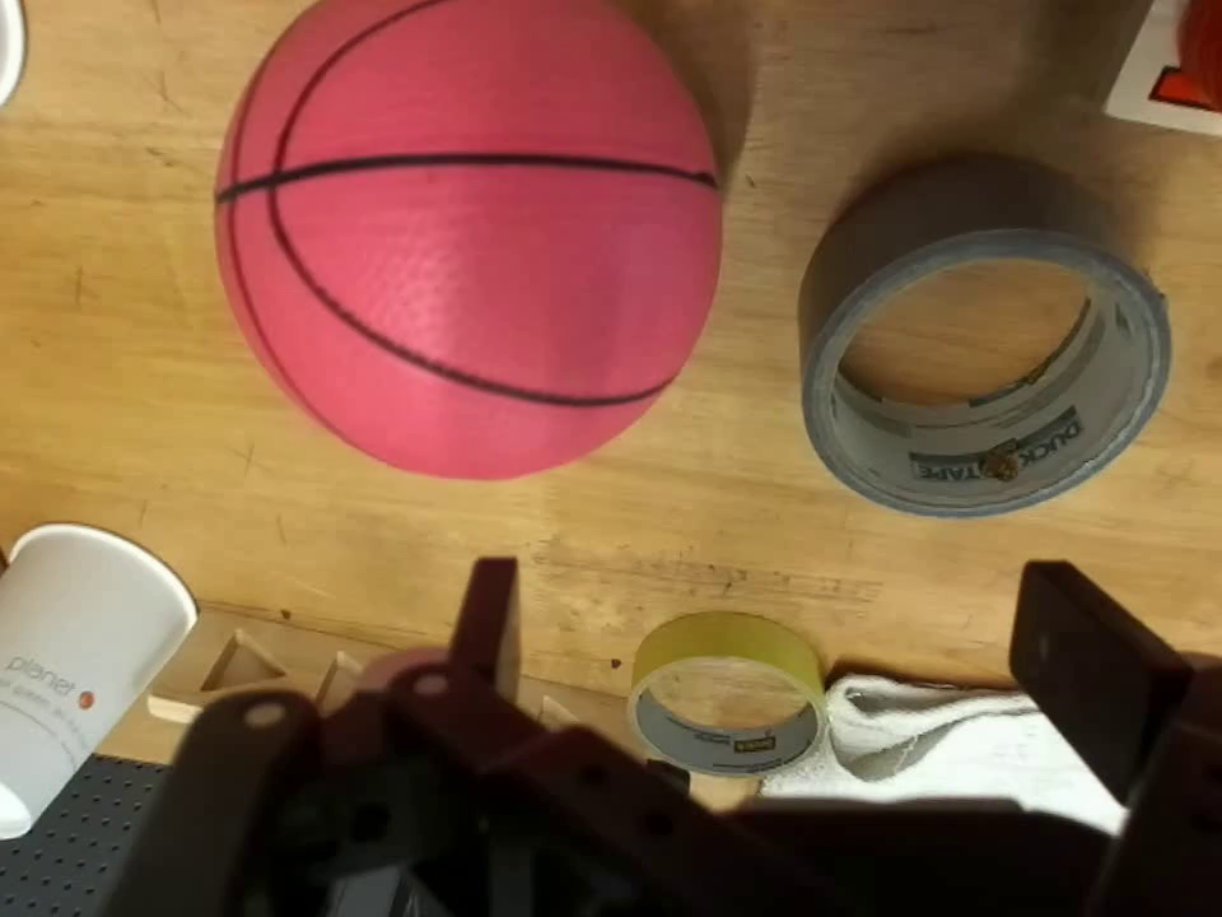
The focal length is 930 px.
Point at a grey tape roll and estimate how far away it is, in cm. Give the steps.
Location: (978, 456)
Endpoints: (982, 157), (989, 513)
Size in the image = sqrt((989 - 982)^2 + (513 - 157)^2) = 356 px
Actual size: about 9.7 cm
Distance from the camera = focal length * actual size / size in the image = 930 * 9.7 / 356 = 25.3 cm
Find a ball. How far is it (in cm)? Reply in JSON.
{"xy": [469, 195], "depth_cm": 17.1}
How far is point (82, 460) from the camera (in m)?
0.39
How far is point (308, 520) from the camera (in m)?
0.39
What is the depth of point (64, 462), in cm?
38.8
